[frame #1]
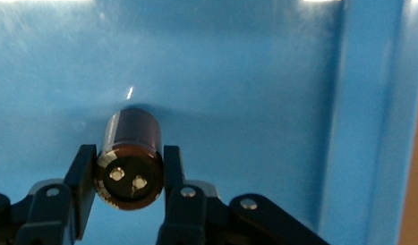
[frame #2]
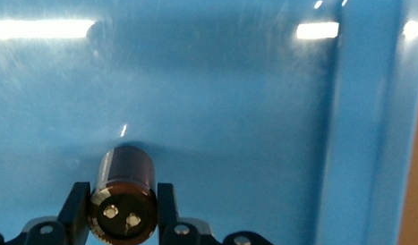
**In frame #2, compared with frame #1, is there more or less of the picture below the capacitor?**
less

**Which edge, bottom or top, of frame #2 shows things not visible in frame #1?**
top

